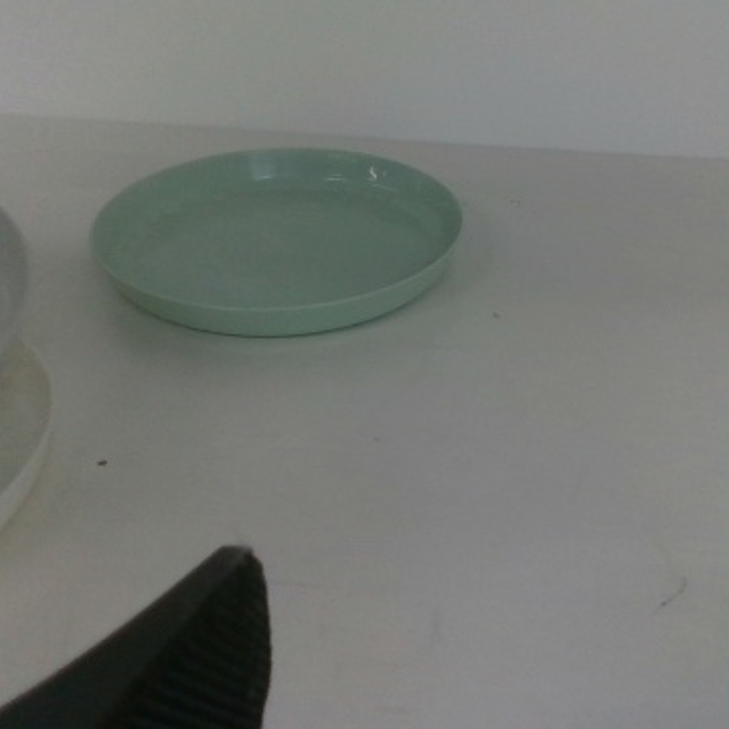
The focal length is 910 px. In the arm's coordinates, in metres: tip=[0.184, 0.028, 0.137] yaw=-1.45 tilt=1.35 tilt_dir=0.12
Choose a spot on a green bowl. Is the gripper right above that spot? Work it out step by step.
Green bowl: pixel (276, 239)
Where the gripper would land: below the image
Gap right in the image ≈ -0.111 m
Gap up in the image ≈ 0.361 m
Image right, in the arm's axes = (cos(yaw), sin(yaw)) = (cos(-1.45), sin(-1.45)) = (0.121, -0.993)
Image up, in the arm's axes = (-sin(yaw), cos(yaw)) = (0.993, 0.121)
Move = gap right × image right + gap up × image up = -0.111 × (0.121, -0.993) + 0.361 × (0.993, 0.121) = (0.345, 0.154) m
New position = tip + move = (0.184, 0.028) + (0.345, 0.154) = (0.529, 0.182) m
Distance to move = √(0.345² + 0.154²) = 0.378 m
Lined up (within 0.02 m)? 0.378 ≥ 0.02, so no
